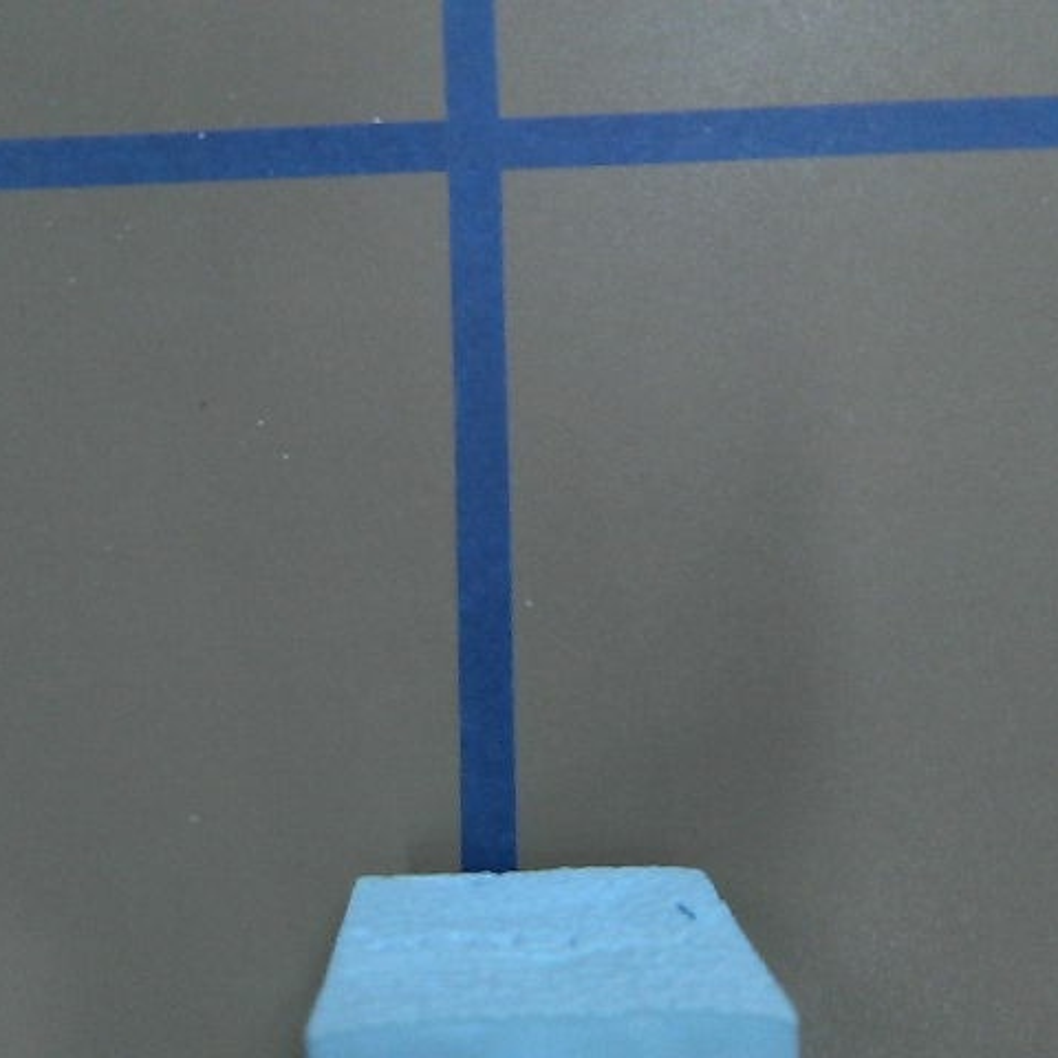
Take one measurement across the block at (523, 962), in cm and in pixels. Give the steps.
True span ≈ 5.5 cm
Edge pixels: (331, 962), (761, 962)
Apparent span = 761 − 331 = 430 px
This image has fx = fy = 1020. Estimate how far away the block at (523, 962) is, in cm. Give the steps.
Distance = focal length × true span / apparent span = 1020 × 5.5 / 430 = 13.0 cm
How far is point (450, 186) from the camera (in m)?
0.19
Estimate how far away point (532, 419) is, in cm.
18.5
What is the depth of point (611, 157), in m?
0.19
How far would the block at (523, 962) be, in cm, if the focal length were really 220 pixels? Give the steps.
Distance = focal length × true span / apparent span = 220 × 5.5 / 430 = 2.8 cm
